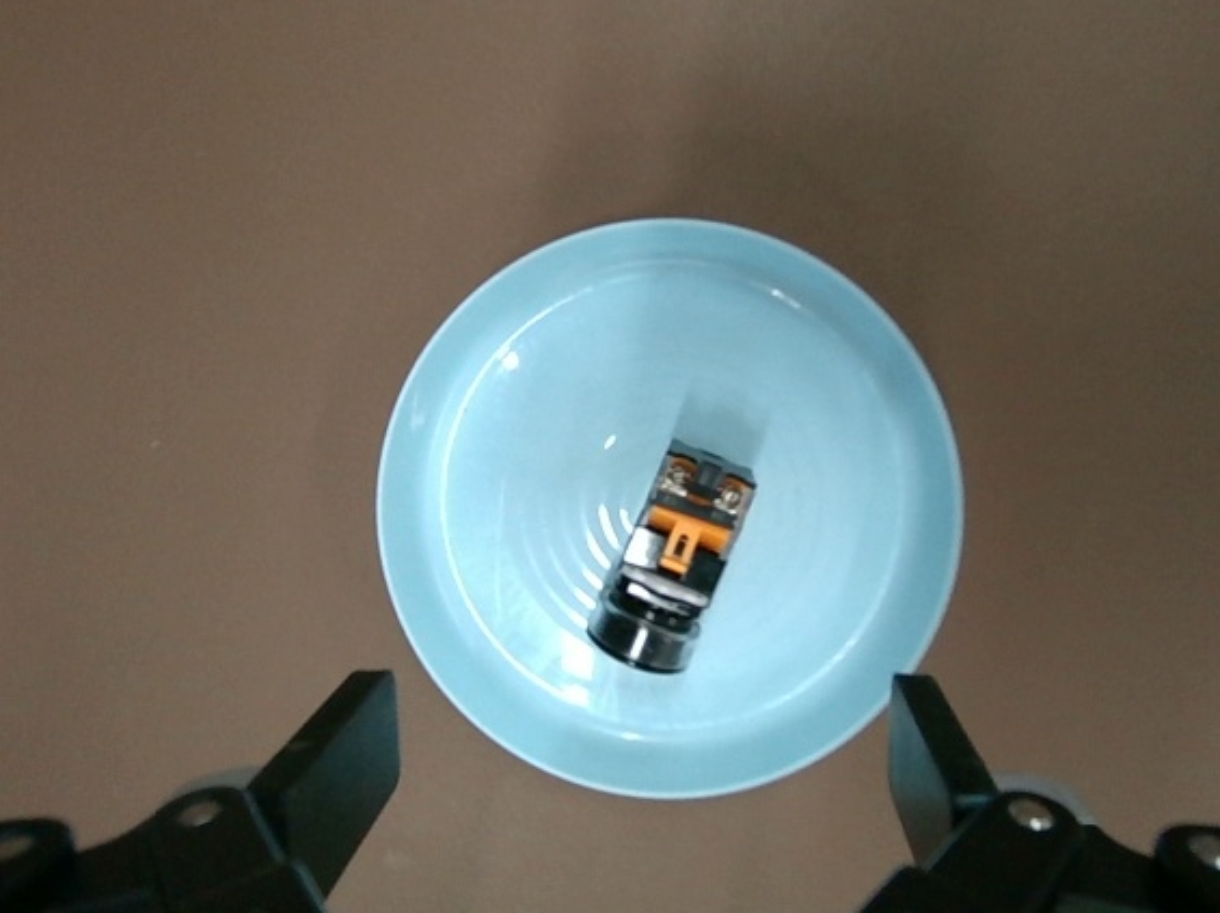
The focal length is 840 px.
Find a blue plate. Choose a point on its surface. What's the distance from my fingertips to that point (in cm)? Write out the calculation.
Where the fingertips would meet: pixel (645, 720), depth ~ 16.4 cm
Blue plate: pixel (627, 339), depth ~ 27.2 cm
Forward = object depth - fingertip depth = 27.2 - 16.4 = 10.8 cm
Right of the fingertips ~ -1.3 cm
Down from the fingertips ~ -8.3 cm
Distance = sqrt(forward**2 + right**2 + down**2) = sqrt(10.8**2 + (-1.3)**2 + (-8.3)**2) = 13.7 cm
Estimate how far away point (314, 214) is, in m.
0.277
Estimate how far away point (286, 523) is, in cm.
28.3
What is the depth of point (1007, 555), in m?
0.285
